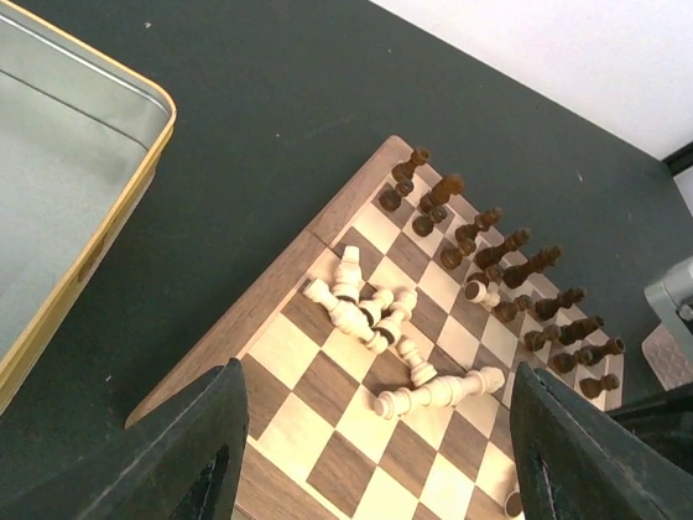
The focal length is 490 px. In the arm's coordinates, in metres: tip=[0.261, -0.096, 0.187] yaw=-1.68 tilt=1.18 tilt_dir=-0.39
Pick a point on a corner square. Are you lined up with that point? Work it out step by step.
Corner square: at (342, 473)
Going straight down, the gripper lands at: (162, 502)
Offset right in the image ≈ 0.079 m
Offset up in the image ≈ 0.017 m
Image right, in the arm's axes = (cos(yaw), sin(yaw)) = (cos(-1.68), sin(-1.68)) = (-0.109, -0.994)
Image up, in the arm's axes = (-sin(yaw), cos(yaw)) = (0.994, -0.109)
Move = offset right · image right + offset up · image up = 0.079 · (-0.109, -0.994) + 0.017 · (0.994, -0.109) = (0.008, -0.080) m
New position = tip + move = (0.261, -0.096) + (0.008, -0.080) = (0.269, -0.176) m
Length of the move = √(0.008² + (-0.080)²) = 0.080 m
Lined up (within 0.02 m)? 0.080 ≥ 0.02, so no
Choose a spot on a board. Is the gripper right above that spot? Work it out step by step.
Board: at (432, 463)
Going straight down, the gripper lands at: (162, 502)
Offset right in the image ≈ 0.136 m
Offset up in the image ≈ 0.028 m
Image right, in the arm's axes = (cos(yaw), sin(yaw)) = (cos(-1.68), sin(-1.68)) = (-0.109, -0.994)
Image up, in the arm's axes = (-sin(yaw), cos(yaw)) = (0.994, -0.109)
Move = offset right · image right + offset up · image up = 0.136 · (-0.109, -0.994) + 0.028 · (0.994, -0.109) = (0.013, -0.138) m
New position = tip + move = (0.261, -0.096) + (0.013, -0.138) = (0.274, -0.234) m
Length of the move = √(0.013² + (-0.138)²) = 0.139 m
Lined up (within 0.02 m)? 0.139 ≥ 0.02, so no
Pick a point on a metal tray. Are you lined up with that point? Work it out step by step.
Metal tray: at (74, 126)
Going straight down, the gripper lands at: (162, 502)
Offset right in the image ≈ -0.100 m
Offset up in the image ≈ 0.180 m
Image right, in the arm's axes = (cos(yaw), sin(yaw)) = (cos(-1.68), sin(-1.68)) = (-0.109, -0.994)
Image up, in the arm's axes = (-sin(yaw), cos(yaw)) = (0.994, -0.109)
Move = offset right · image right + offset up · image up = -0.100 · (-0.109, -0.994) + 0.180 · (0.994, -0.109) = (0.190, 0.080) m
New position = tip + move = (0.261, -0.096) + (0.190, 0.080) = (0.451, -0.016) m
Length of the move = √(0.190² + 0.080²) = 0.206 m
Lined up (within 0.02 m)? 0.206 ≥ 0.02, so no
